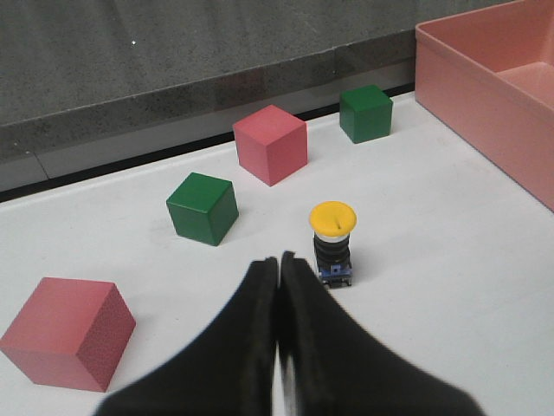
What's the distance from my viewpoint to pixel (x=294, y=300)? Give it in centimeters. Roughly 8.8 cm.
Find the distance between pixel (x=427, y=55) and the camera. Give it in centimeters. Roughly 51.4 cm.
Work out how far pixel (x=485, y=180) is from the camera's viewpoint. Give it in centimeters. Roughly 45.2 cm.
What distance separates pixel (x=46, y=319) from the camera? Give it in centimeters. Roughly 30.7 cm.
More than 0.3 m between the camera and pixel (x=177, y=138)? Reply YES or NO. YES.
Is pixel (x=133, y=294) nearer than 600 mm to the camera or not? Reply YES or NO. YES.
